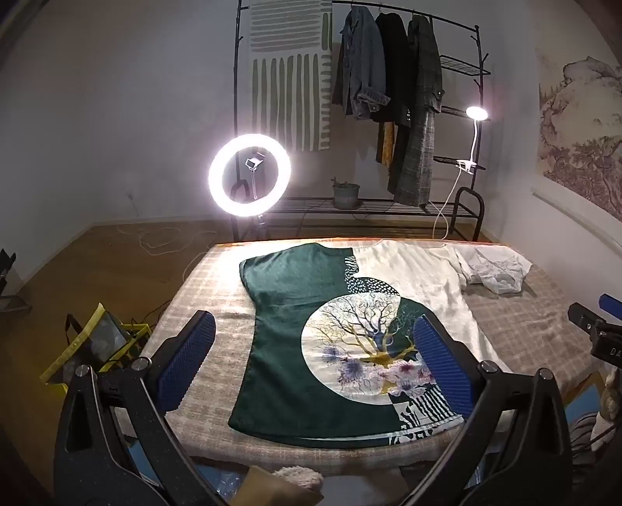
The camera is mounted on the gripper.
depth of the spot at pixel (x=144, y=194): 1.70 m
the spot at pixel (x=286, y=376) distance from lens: 0.35 m
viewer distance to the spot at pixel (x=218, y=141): 1.49 m
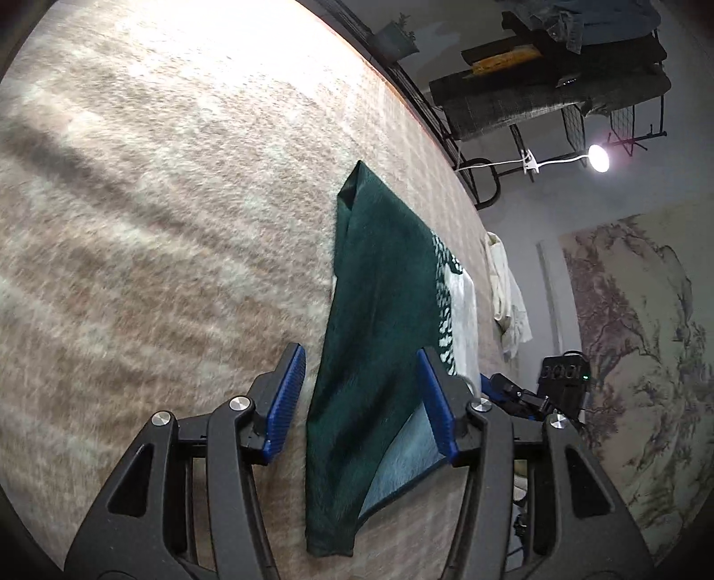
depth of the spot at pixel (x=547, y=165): 1.34 m
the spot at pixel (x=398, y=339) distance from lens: 0.18 m
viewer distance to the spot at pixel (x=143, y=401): 0.07 m
